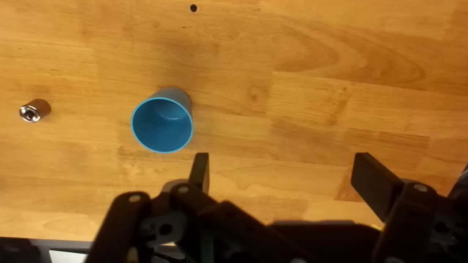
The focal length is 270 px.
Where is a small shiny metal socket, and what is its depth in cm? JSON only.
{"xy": [34, 110], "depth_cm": 37.6}
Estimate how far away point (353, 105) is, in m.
0.43
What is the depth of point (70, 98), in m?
0.40
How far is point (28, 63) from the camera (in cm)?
37.3
